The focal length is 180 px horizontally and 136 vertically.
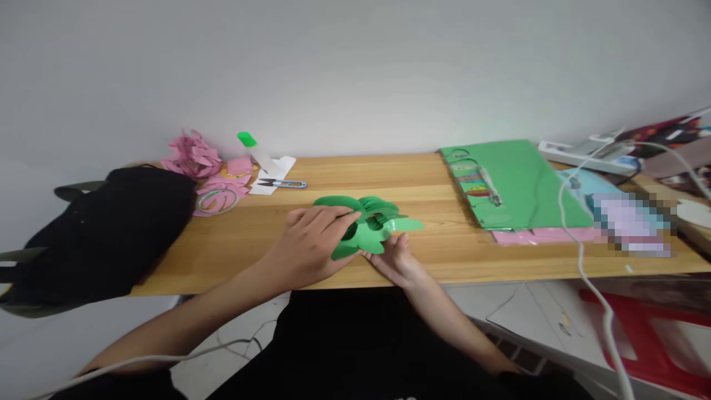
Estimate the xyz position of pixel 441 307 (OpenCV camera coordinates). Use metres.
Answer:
(0.115, 0.185, 0.231)

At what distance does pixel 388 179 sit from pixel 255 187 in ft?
1.01

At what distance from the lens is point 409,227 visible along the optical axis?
0.923ft

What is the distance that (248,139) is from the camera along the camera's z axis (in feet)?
1.06

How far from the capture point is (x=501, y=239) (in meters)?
0.32

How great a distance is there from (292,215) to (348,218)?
64 mm

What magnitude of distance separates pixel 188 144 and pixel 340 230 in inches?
16.30

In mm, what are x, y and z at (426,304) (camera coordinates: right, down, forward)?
(98, 184, 235)

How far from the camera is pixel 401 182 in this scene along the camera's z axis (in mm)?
408

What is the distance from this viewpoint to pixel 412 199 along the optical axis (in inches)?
14.98

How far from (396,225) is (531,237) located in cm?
26.1

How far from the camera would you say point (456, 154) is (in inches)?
17.44

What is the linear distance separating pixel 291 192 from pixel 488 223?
0.41m

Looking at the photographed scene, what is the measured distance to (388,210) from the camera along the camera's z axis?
268mm

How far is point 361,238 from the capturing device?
0.25 metres

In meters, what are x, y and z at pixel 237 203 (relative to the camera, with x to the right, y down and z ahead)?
(-0.250, 0.007, 0.378)

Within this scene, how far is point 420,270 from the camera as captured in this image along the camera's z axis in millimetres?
242

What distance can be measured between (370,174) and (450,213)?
0.21 meters
